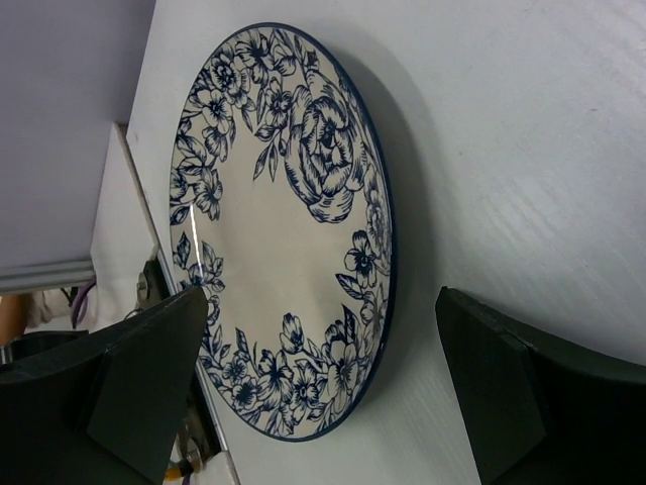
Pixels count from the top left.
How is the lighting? Rather dim, with soft shadows.
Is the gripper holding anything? No, it's empty.
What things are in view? A white plate with a dark blue floral pattern on a pale surface, two black gripper fingers, and some clutter with cables at the left.
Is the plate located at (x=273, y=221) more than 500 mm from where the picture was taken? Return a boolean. false
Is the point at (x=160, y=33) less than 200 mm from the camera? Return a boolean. false
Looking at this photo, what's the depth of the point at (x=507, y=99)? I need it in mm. The point at (x=507, y=99) sits about 125 mm away.
